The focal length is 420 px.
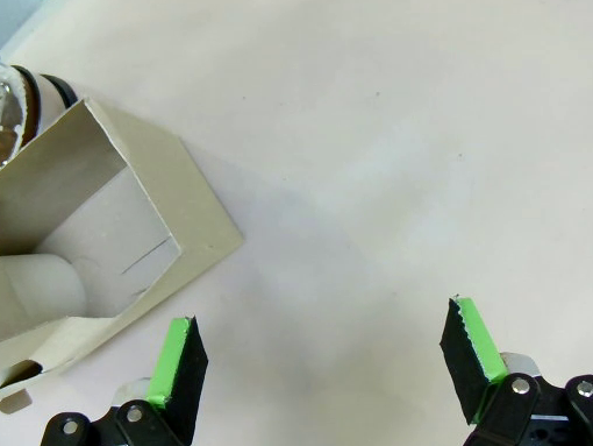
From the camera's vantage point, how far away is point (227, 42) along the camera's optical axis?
245 millimetres

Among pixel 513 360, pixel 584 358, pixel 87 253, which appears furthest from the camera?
pixel 87 253

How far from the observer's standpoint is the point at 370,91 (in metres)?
0.232

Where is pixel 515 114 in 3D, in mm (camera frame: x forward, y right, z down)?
(220, 129, -63)

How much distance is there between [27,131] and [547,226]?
29.2cm

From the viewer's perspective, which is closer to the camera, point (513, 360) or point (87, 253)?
point (513, 360)

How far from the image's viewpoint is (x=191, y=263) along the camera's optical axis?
190 millimetres

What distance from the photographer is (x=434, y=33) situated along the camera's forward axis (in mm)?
227

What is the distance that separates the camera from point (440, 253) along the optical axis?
225mm

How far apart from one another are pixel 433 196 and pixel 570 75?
0.124m

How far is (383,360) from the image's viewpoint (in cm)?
22.8

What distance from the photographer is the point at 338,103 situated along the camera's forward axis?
0.770 feet

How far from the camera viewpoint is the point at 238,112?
24.3 cm

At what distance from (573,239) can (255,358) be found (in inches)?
7.98

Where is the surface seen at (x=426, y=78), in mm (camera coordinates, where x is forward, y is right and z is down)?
(228, 75, -84)

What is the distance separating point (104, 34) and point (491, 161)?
0.887 feet

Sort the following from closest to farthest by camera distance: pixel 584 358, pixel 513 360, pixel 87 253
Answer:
1. pixel 513 360
2. pixel 584 358
3. pixel 87 253

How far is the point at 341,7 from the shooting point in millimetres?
236

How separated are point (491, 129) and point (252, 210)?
146 mm

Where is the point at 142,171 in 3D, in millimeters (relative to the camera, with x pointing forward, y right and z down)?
(165, -63, -21)

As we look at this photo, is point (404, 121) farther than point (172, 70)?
No

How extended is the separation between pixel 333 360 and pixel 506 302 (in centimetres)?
10.5

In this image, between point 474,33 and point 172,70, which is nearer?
point 474,33
